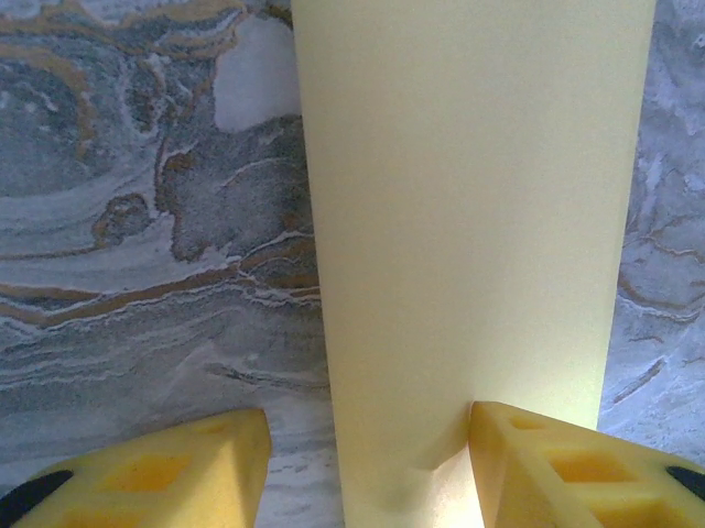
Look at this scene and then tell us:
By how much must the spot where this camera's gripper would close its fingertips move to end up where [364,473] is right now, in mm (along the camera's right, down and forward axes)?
(0, 15, 10)

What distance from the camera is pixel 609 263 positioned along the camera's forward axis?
104 millimetres

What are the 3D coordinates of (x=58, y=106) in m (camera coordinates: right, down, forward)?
(-0.044, -0.023, 0.062)

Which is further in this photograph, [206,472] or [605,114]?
[605,114]

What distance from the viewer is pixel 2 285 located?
6.6 cm

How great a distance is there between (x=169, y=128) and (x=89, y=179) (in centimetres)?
1.5

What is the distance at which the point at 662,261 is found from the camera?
130 millimetres

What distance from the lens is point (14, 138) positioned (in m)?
0.062

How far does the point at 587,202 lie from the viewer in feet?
0.307

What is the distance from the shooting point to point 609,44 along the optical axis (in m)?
0.083

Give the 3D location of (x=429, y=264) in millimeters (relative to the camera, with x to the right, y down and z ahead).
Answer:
(14, 0, 85)

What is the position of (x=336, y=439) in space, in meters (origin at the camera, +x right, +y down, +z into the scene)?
(-0.005, 0.041, 0.101)

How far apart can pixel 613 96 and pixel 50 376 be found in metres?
0.118

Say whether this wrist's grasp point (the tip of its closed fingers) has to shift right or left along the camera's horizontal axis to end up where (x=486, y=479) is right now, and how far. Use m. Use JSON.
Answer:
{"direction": "right", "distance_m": 0.023}

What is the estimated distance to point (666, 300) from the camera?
13.7 cm

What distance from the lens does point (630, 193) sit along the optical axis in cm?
11.6

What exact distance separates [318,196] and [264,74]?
22mm

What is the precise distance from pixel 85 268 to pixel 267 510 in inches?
2.68

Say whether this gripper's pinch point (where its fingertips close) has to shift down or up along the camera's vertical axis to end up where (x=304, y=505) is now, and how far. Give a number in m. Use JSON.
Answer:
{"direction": "down", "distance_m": 0.023}

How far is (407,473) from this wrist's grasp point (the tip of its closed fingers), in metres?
0.022

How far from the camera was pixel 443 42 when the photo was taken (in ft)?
0.230

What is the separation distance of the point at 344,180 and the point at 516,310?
0.160ft

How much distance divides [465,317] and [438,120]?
0.041m

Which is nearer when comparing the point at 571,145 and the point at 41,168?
the point at 41,168

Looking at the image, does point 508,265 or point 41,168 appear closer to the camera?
point 41,168
